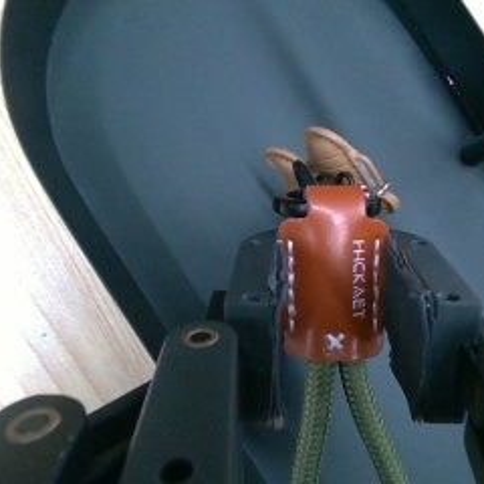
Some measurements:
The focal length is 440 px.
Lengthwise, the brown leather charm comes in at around 3.3 cm.
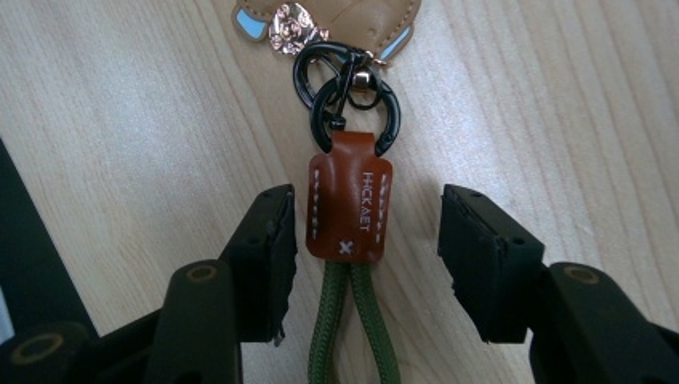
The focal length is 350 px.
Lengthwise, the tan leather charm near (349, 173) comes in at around 3.9 cm.
